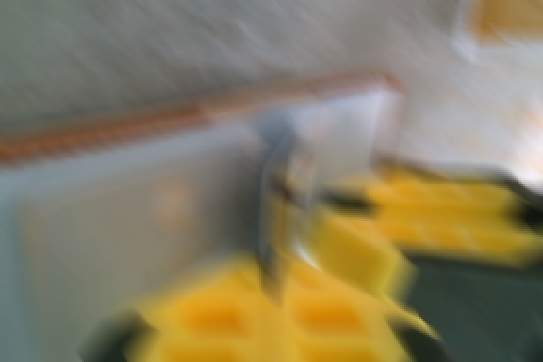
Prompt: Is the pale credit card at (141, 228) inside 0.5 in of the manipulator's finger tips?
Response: Nope

